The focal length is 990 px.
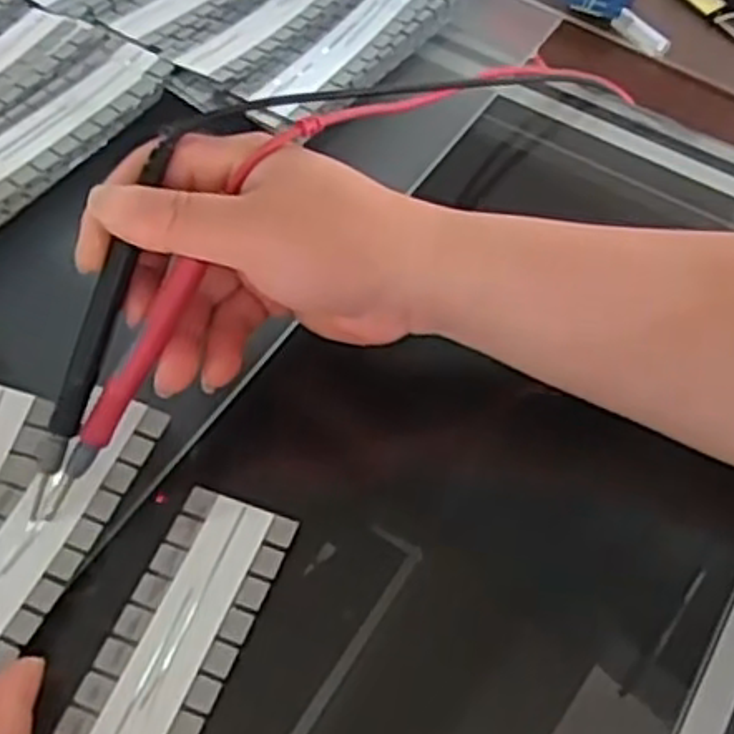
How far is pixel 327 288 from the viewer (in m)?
0.311

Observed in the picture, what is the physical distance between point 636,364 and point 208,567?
6.02 inches

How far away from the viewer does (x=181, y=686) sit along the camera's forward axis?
0.317m

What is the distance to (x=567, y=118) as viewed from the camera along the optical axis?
0.453m

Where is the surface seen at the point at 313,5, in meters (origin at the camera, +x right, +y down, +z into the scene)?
(-0.026, -0.175, 0.462)

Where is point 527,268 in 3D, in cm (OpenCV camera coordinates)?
(5.3, -3.3, 32.0)

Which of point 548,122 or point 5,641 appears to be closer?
point 5,641

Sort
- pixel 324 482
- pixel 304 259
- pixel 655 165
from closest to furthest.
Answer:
pixel 304 259 → pixel 655 165 → pixel 324 482

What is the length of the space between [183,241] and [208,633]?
0.121 metres

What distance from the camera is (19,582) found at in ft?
1.071

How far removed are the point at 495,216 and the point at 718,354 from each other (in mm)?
84

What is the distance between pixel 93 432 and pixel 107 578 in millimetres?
46

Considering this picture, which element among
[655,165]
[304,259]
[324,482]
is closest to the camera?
[304,259]

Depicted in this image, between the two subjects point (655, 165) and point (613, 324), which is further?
point (655, 165)

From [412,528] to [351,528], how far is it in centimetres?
6.3

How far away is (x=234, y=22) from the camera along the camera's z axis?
45.6 centimetres

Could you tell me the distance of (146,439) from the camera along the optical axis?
35.4 centimetres

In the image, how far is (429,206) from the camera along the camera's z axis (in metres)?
0.326

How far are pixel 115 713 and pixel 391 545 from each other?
2.456ft

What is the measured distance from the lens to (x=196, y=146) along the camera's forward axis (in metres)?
0.325

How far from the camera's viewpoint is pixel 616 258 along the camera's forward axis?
0.322m

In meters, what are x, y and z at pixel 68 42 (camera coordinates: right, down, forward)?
(-0.135, -0.148, 0.441)

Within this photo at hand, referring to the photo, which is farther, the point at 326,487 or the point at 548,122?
the point at 326,487
